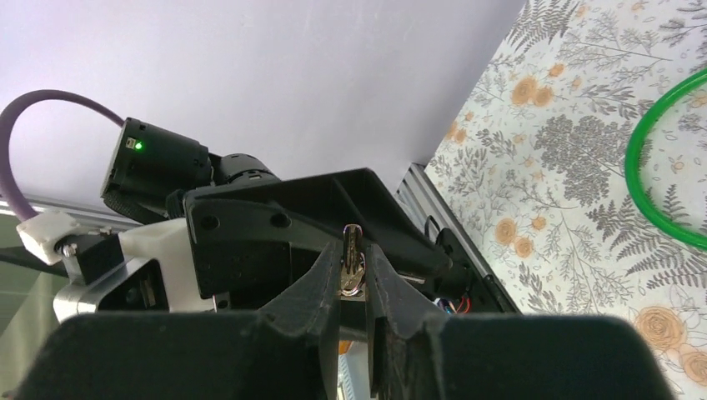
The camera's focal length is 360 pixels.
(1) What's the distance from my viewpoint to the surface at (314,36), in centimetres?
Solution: 60.3
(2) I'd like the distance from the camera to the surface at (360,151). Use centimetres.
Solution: 75.8
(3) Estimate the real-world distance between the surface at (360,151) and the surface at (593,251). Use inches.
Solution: 18.4
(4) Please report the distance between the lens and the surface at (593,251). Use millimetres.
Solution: 410
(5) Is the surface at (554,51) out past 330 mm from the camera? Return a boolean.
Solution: True
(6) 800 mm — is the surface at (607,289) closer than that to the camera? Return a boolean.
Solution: True
